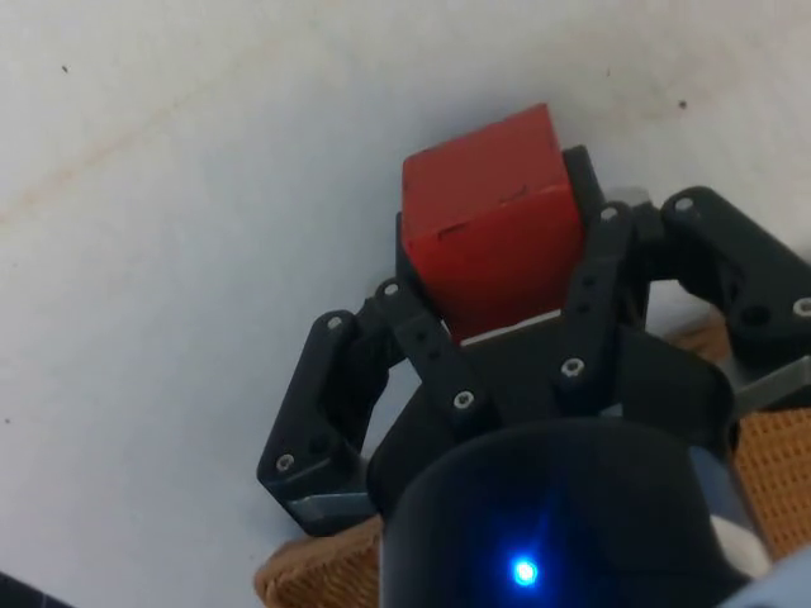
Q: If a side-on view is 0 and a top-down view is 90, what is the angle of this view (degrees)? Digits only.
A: 47
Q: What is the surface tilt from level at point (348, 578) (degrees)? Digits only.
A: 68
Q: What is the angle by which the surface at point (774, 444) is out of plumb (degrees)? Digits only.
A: 86
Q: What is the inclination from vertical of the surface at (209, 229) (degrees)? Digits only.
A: 90
